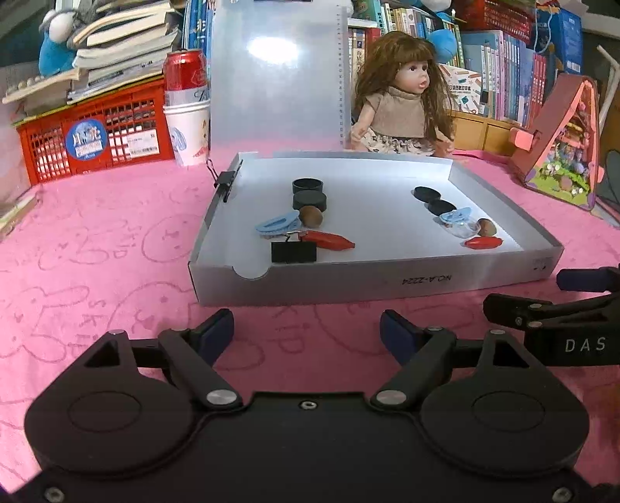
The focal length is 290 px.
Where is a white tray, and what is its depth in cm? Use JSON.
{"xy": [388, 283], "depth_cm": 17.6}
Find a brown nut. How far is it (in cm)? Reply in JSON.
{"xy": [311, 216], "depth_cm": 25.2}
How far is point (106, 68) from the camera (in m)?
0.332
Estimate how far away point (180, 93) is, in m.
0.346
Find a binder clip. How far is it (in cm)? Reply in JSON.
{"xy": [293, 252], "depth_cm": 20.9}
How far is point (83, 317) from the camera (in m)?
0.156
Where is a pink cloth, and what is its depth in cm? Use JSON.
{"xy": [97, 248], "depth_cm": 22.4}
